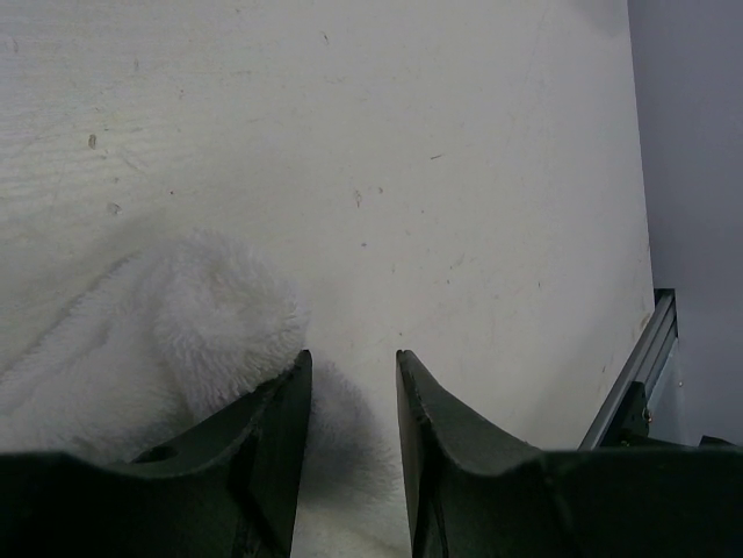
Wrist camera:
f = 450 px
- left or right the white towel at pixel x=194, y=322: left
